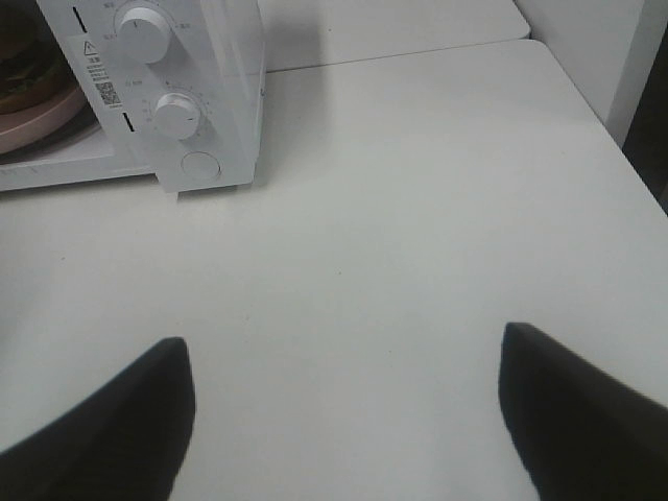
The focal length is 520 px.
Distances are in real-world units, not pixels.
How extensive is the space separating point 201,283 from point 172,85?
16.6 centimetres

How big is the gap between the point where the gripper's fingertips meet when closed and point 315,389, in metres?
0.264

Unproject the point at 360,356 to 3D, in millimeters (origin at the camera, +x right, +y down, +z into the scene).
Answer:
(19, 92, 385)

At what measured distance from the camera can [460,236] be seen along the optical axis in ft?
1.493

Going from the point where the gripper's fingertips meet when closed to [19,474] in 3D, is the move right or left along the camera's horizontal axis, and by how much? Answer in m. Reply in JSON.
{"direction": "left", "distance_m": 0.037}

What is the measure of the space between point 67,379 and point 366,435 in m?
0.229

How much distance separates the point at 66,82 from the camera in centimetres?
56.0

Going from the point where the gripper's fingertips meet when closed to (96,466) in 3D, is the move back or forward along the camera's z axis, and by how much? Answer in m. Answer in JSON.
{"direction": "back", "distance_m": 0.044}

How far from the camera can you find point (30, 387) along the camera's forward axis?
0.395 meters

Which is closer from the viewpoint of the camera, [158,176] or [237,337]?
[237,337]

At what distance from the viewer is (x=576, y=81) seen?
56.5 cm

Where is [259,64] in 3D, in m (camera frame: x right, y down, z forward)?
(-0.086, -0.191, 0.597)

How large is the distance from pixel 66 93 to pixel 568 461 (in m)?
0.583

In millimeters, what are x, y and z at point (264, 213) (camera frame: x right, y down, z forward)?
(-67, -18, 496)

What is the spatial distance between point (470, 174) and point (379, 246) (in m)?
0.126

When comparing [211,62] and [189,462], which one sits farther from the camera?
[211,62]

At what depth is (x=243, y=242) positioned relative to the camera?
472 mm

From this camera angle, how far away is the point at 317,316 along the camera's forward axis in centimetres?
41.2

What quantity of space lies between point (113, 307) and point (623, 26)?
0.500 m

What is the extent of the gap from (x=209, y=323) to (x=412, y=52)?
0.436m

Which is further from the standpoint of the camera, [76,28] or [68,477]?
[76,28]

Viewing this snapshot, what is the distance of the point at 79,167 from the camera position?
49.8cm

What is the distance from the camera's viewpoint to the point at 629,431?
8.3 centimetres

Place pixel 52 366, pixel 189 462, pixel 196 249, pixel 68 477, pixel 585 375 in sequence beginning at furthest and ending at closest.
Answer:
pixel 196 249 → pixel 52 366 → pixel 189 462 → pixel 585 375 → pixel 68 477

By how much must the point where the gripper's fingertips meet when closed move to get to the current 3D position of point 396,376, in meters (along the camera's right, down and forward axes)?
(0.043, 0.071, 0.252)

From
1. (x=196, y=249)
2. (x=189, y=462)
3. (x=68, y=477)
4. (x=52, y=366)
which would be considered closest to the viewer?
(x=68, y=477)

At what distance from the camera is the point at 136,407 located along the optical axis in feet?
0.305
